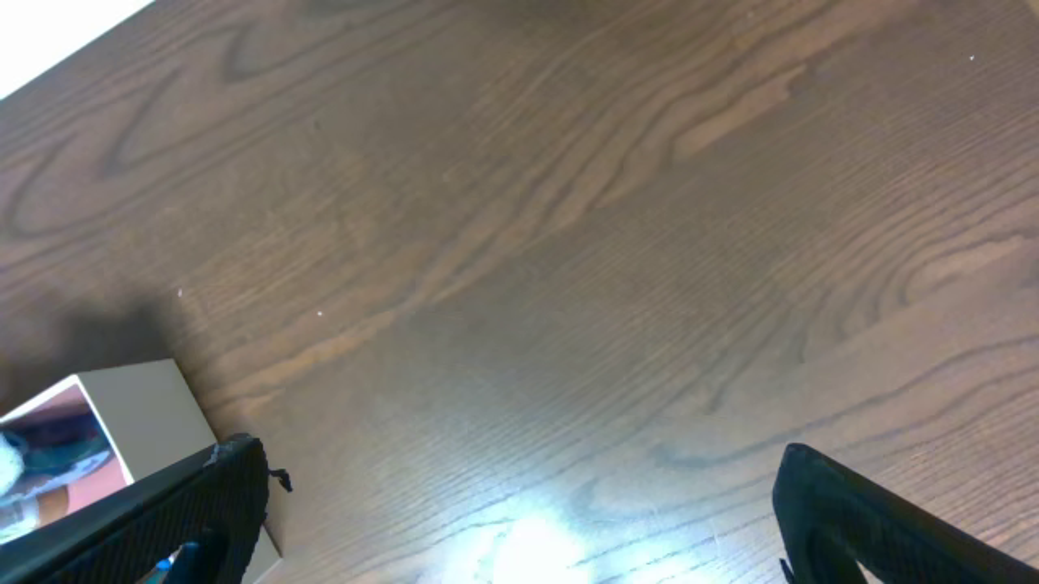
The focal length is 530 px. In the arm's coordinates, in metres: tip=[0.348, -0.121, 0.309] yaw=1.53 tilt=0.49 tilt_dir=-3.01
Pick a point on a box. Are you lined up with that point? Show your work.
Box: pixel (138, 398)
Going straight down, the gripper lands at: (553, 356)
Offset right in the image ≈ -0.301 m
Offset up in the image ≈ -0.031 m
Image right, in the arm's axes = (cos(yaw), sin(yaw)) = (cos(1.53), sin(1.53)) = (0.041, 0.999)
Image up, in the arm's axes = (-sin(yaw), cos(yaw)) = (-0.999, 0.041)
Move = offset right * image right + offset up * image up = -0.301 * (0.041, 0.999) + (-0.031) * (-0.999, 0.041) = (0.019, -0.302) m
Target = tip + move = (0.348, -0.121) + (0.019, -0.302) = (0.367, -0.423) m
Length of the move = sqrt(0.019^2 + (-0.302)^2) = 0.303 m
Lined up (within 0.02 m)? 0.303 >= 0.02, so no
